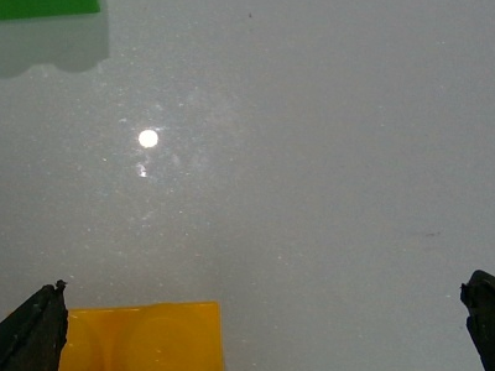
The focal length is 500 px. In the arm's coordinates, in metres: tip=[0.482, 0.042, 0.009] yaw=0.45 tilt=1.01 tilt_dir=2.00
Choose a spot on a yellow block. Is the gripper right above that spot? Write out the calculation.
Yellow block: at (146, 362)
Going straight down, the gripper lands at: (220, 345)
Offset right in the picture ≈ -0.022 m
Offset up in the picture ≈ -0.014 m
Picture right, in the arm's axes = (cos(yaw), sin(yaw)) = (cos(0.45), sin(0.45)) = (0.900, 0.435)
Picture up, in the arm's axes = (-sin(yaw), cos(yaw)) = (-0.435, 0.900)
Move = offset right × picture right + offset up × picture up = -0.022 × (0.900, 0.435) + (-0.014) × (-0.435, 0.900) = (-0.014, -0.022) m
Goal = tip + move = (0.482, 0.042) + (-0.014, -0.022) = (0.468, 0.020) m
Distance to move = √((-0.014)² + (-0.022)²) = 0.026 m
Lined up (within 0.02 m)? 0.026 ≥ 0.02, so no
